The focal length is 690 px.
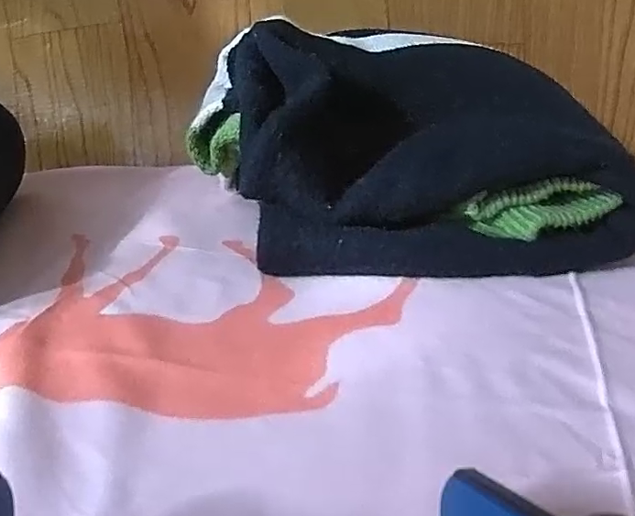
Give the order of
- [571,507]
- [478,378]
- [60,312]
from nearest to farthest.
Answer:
[571,507], [478,378], [60,312]

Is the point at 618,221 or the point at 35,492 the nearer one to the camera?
the point at 35,492

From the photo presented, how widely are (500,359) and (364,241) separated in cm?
8.0

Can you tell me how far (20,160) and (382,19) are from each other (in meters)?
0.239

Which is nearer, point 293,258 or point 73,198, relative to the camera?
point 293,258

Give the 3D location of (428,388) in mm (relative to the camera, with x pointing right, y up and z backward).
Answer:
(36, -41, -214)

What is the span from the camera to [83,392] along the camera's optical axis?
21.3cm

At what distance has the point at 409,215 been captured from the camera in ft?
0.925

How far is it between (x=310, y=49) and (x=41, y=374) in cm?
23.0

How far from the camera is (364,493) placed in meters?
0.173

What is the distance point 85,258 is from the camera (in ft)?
1.005

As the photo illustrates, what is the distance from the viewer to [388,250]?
0.906 feet

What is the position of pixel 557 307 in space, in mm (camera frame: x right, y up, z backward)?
(94, -18, -254)

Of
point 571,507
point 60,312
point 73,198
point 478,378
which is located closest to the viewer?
point 571,507

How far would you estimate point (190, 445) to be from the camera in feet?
0.624

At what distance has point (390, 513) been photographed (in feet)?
0.547

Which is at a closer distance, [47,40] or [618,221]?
[618,221]

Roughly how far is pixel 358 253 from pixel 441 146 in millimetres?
60

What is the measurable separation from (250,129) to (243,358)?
0.127 meters

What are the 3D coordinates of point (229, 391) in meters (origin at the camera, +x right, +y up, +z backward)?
(-0.028, -0.043, -0.214)

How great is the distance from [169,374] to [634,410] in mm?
155

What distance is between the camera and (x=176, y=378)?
220 mm

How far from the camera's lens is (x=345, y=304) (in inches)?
10.25
